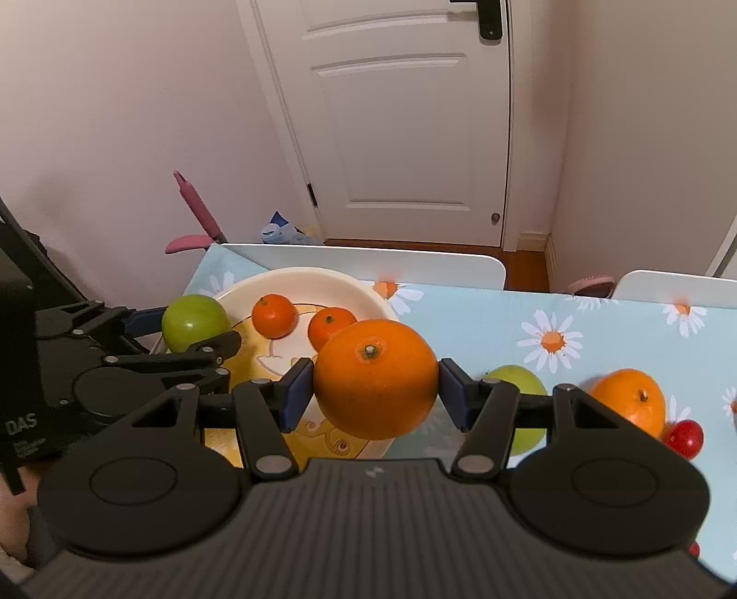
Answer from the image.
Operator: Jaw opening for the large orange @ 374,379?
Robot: 4.8cm
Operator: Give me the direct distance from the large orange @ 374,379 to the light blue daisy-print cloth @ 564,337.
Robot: 18.8cm
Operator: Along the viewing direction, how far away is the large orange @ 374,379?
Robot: 11.8cm
